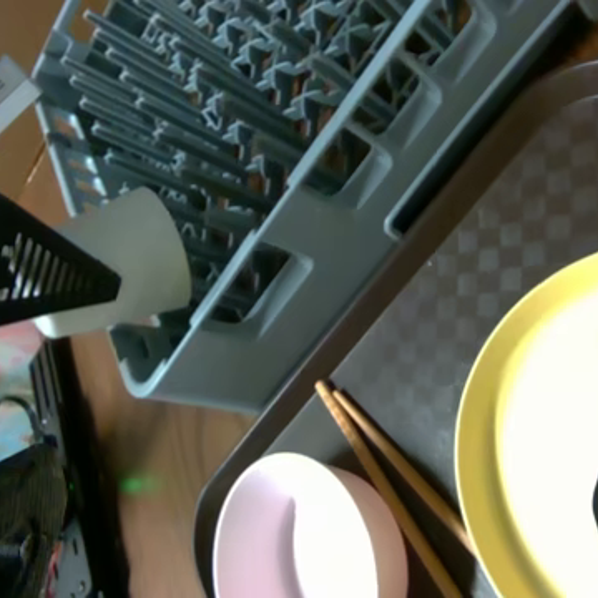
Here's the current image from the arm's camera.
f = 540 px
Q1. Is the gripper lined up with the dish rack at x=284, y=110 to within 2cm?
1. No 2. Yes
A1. 1. No

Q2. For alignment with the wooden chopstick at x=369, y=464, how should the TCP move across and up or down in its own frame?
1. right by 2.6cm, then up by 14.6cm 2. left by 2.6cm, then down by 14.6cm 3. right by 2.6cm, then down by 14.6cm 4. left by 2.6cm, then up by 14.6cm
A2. 3. right by 2.6cm, then down by 14.6cm

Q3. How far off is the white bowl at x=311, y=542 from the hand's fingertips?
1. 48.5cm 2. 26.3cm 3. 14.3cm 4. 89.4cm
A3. 2. 26.3cm

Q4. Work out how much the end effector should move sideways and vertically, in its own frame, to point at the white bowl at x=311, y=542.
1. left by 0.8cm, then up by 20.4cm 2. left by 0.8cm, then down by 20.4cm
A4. 2. left by 0.8cm, then down by 20.4cm

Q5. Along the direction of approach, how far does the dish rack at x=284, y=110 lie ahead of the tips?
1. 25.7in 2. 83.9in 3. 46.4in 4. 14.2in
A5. 4. 14.2in

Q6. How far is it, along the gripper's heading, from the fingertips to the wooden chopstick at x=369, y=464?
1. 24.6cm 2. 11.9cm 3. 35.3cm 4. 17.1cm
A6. 4. 17.1cm

